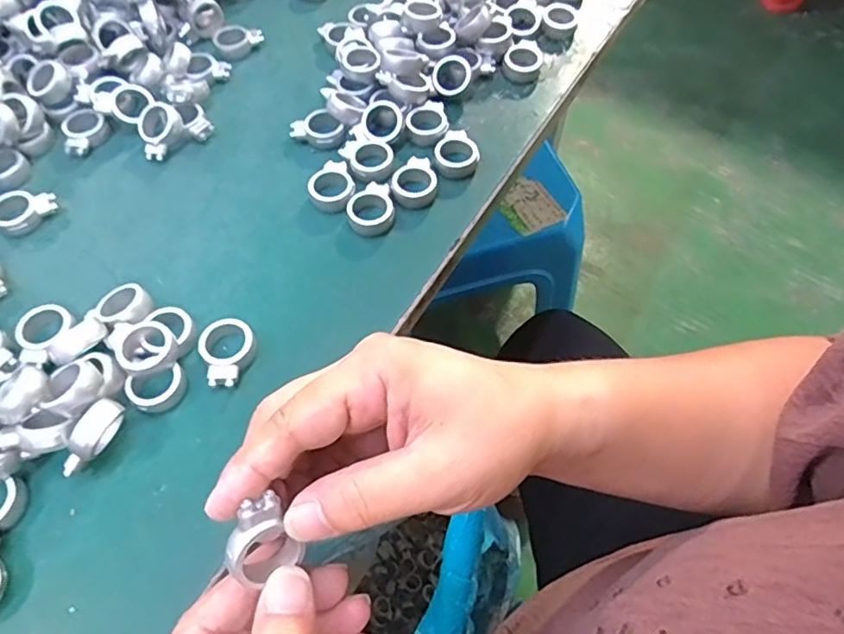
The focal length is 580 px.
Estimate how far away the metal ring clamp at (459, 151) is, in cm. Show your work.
Edges: (457, 130), (457, 179)
True size ≈ 3.0 cm
Apparent size = 179 - 130 = 49 px
Distance = focal length · true size / apparent size = 580 · 3.0 / 49 = 35.5 cm
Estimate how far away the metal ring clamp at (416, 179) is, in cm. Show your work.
Edges: (413, 156), (413, 209)
True size ≈ 3.1 cm
Apparent size = 209 - 156 = 53 px
Distance = focal length · true size / apparent size = 580 · 3.1 / 53 = 33.9 cm
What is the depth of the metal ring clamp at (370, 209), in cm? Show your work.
Edges: (370, 183), (370, 237)
True size ≈ 3.1 cm
Apparent size = 237 - 183 = 54 px
Distance = focal length · true size / apparent size = 580 · 3.1 / 54 = 33.3 cm
